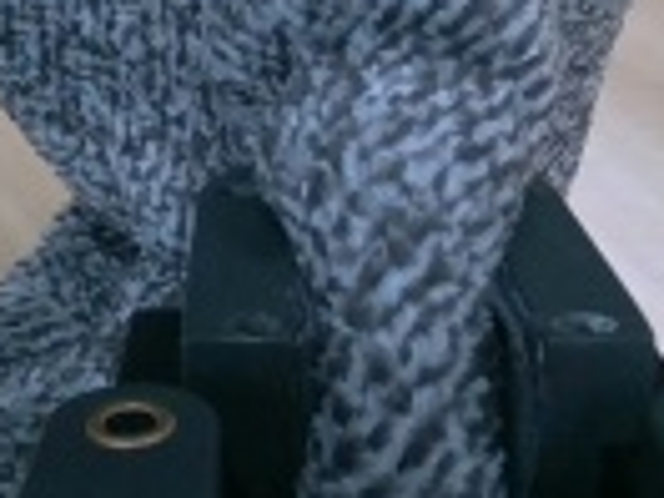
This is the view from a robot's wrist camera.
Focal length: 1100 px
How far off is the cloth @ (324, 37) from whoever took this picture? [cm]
9.2 cm
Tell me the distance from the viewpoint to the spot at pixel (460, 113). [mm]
89 mm
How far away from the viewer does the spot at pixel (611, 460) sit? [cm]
7.9 cm
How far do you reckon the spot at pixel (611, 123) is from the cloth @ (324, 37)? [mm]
184 mm
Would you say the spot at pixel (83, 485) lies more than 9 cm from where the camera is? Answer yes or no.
no
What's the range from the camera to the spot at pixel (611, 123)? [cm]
26.4 cm
